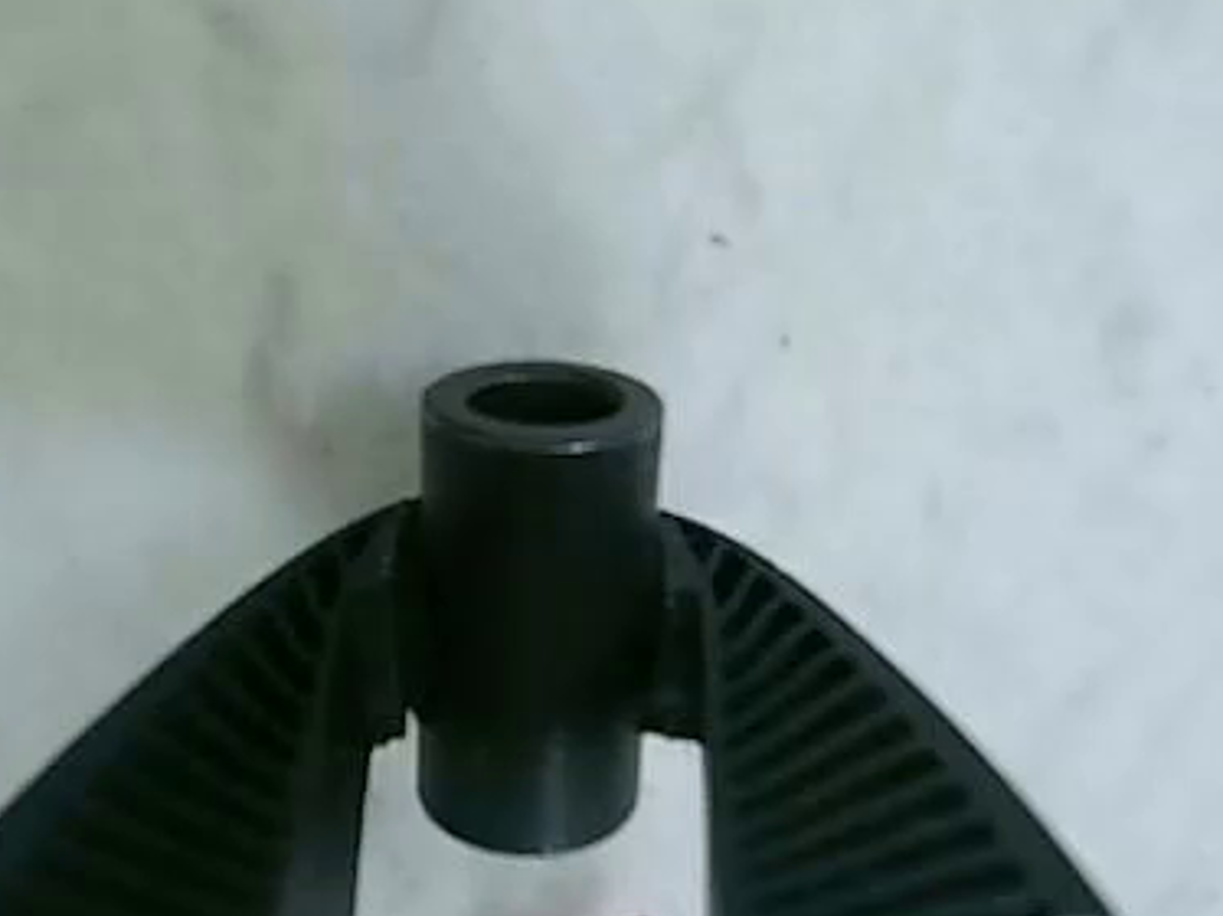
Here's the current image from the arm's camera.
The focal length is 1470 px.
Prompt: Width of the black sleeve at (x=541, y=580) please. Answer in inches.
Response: 0.8

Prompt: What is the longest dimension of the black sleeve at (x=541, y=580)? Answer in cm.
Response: 4.1

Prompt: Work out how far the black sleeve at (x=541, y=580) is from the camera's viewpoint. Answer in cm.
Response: 11.3

